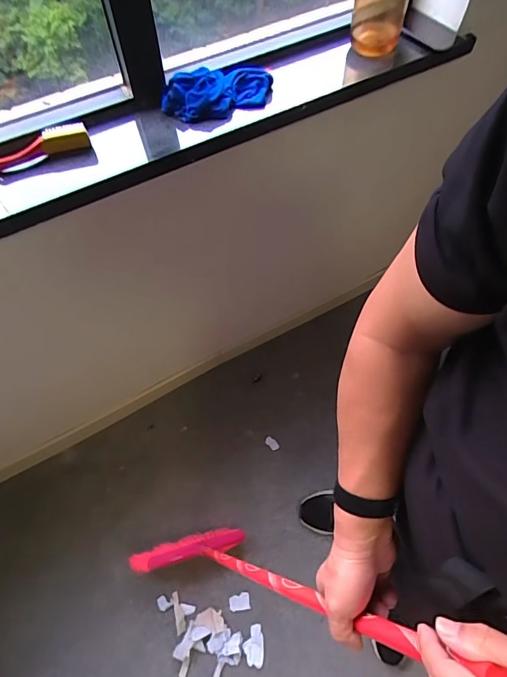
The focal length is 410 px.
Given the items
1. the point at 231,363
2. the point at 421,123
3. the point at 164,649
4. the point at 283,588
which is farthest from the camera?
the point at 231,363

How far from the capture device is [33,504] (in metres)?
1.291

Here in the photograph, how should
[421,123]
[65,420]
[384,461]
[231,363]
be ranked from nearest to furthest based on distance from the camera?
[384,461], [421,123], [65,420], [231,363]

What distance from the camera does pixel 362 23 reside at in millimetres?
826

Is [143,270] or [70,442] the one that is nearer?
[143,270]

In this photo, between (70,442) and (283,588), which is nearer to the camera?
(283,588)

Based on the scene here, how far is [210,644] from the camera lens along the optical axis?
1.123 metres

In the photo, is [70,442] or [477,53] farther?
[70,442]

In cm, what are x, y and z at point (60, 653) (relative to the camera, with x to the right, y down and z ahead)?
(-51.9, 84.7, 110.3)

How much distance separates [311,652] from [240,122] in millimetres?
1321

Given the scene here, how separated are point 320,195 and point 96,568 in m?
1.254

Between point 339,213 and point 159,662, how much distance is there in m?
1.348

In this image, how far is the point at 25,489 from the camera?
1.305 metres

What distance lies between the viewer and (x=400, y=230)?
56.49 inches

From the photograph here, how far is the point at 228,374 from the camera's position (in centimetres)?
147.2

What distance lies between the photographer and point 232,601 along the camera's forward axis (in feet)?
3.854

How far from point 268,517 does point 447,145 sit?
1206mm

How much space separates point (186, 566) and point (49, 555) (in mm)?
416

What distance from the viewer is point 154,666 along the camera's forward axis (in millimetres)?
1095

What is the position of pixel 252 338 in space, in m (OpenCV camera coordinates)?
(-0.005, 0.001, 1.527)

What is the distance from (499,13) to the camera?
2.778 feet

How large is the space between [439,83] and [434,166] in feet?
1.066

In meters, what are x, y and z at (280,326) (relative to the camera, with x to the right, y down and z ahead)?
(0.102, -0.044, 1.558)
